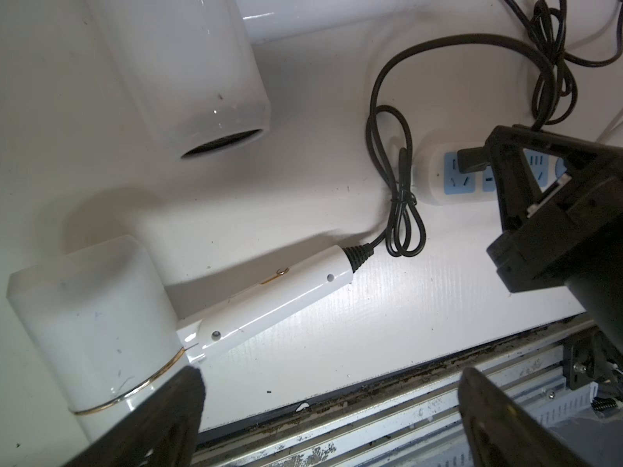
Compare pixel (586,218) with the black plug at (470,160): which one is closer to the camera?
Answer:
Pixel (586,218).
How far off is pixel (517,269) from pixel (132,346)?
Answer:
8.7 in.
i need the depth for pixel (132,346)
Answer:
6.1 in.
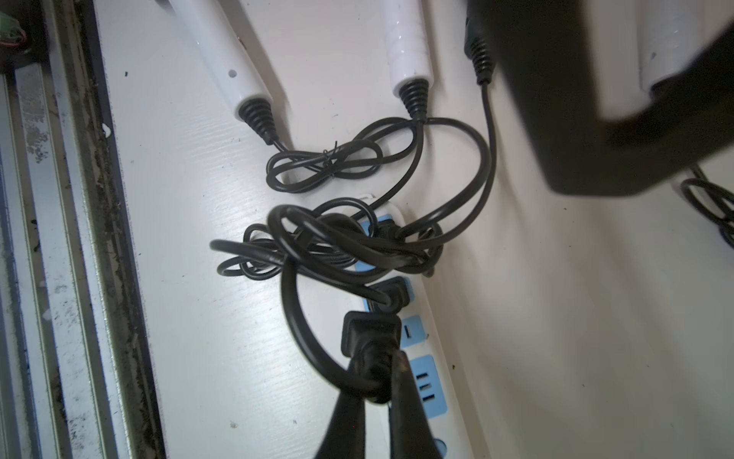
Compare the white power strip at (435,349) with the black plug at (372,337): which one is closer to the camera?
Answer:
The black plug.
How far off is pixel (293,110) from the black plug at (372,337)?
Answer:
7.5 in.
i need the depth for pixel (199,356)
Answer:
7.5 in.
